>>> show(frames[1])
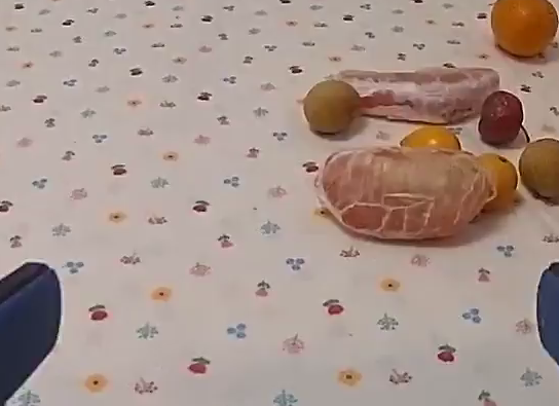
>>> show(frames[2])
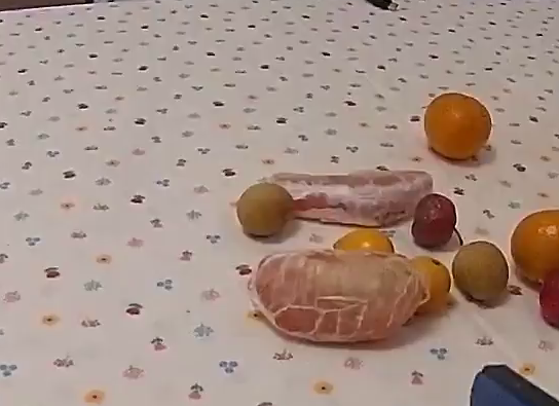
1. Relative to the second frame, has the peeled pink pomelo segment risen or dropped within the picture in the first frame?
risen
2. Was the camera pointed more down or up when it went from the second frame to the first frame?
down
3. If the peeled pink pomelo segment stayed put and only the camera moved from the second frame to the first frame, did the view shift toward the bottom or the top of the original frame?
the bottom
